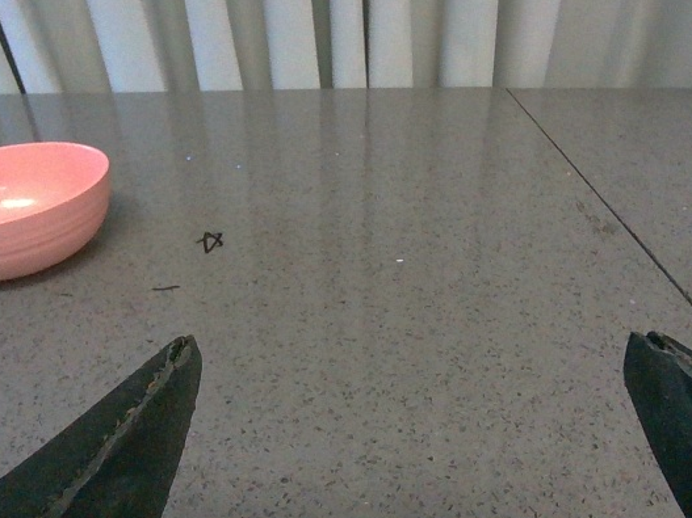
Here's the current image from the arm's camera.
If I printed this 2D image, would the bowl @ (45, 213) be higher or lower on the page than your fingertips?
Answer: The bowl @ (45, 213) is higher in the 2D image.
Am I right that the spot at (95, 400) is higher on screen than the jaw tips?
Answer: No.
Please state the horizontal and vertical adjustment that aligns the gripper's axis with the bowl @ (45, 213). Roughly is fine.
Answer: You'd move 0.19 m left and 0.07 m down.
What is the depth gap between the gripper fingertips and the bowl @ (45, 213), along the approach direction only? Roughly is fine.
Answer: Around 0.19 m to go.
